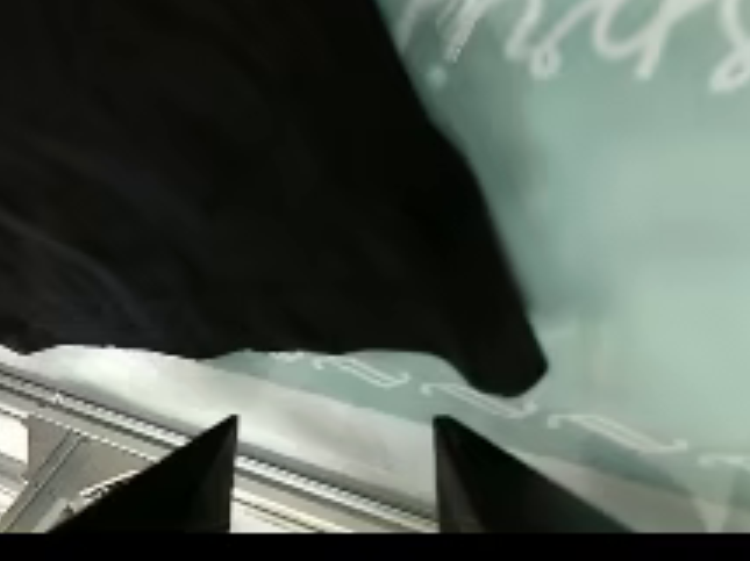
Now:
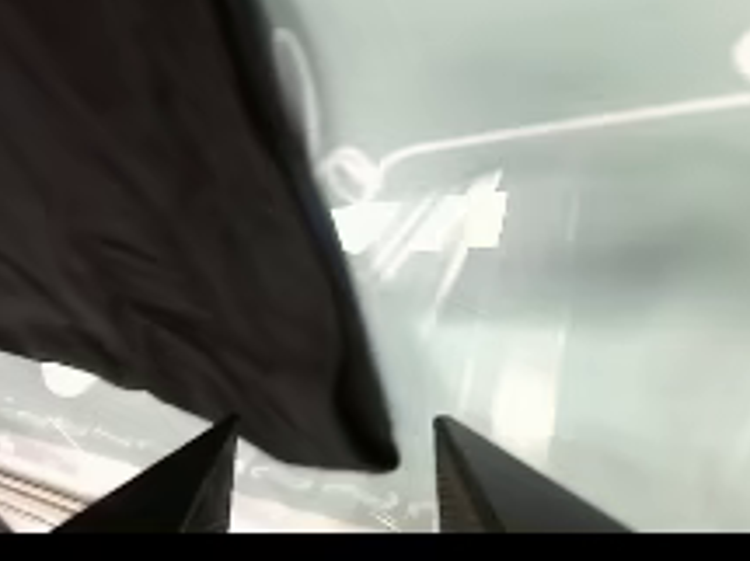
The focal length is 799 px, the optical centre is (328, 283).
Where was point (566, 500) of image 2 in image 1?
on the gripper
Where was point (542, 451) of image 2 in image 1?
[743, 383]
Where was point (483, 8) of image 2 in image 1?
out of view
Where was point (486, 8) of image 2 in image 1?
out of view
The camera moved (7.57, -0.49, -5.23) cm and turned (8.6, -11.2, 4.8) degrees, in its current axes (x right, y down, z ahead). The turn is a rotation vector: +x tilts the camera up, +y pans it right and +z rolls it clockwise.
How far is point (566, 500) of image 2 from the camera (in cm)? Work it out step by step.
Match in image 1: it moves with the camera, so can't triangulate
Depth by eye ≈ 14.5 cm
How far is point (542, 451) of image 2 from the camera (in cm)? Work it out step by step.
Match in image 1: (743, 383)
Lens distortion: small
Corrected for the turn = (743, 383) rotated by (-8.6, 11.2, -4.8) degrees = (998, 482)
Parallax in x = 998 - 542 = 456 px
Pixels from centre = 998 - 328 = 670 px
Depth = (focal length · move right - pixels from centre · move ahead) / parallax = (799 · 7.57 - 670 · (-5.23)) / 456 = (6048.43 - (-3504.1)) / 456 = 9552.53 / 456 = 20.9 cm
